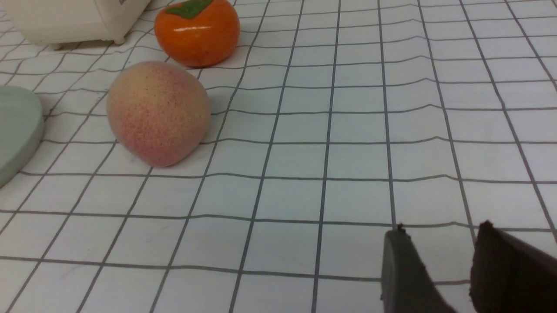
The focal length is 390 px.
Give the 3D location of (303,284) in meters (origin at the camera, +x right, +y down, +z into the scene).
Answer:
(0.010, 0.072, 0.235)

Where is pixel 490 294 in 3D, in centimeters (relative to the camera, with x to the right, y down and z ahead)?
(5.1, 3.3, 10.0)

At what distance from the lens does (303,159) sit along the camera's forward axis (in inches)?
12.22

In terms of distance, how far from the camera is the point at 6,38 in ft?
1.819

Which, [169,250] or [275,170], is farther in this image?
[275,170]

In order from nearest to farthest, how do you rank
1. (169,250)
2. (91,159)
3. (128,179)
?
(169,250) < (128,179) < (91,159)

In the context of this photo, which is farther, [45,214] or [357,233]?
[45,214]

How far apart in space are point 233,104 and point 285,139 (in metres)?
0.074

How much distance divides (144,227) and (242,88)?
172 mm

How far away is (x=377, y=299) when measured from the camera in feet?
0.731

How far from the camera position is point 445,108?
1.094ft

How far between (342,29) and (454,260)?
303mm

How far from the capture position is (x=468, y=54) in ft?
1.262

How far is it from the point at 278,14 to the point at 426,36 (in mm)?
186

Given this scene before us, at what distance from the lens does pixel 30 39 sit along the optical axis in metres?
0.477

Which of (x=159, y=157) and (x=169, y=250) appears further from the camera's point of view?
(x=159, y=157)

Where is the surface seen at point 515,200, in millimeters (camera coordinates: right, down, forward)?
(149, 24, 259)

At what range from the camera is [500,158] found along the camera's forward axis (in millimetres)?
286

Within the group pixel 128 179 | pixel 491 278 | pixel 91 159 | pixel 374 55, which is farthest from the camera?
pixel 374 55

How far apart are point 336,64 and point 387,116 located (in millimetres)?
97

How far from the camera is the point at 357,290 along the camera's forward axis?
22.8 centimetres

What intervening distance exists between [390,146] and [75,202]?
248 mm

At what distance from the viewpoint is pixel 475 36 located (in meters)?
0.406
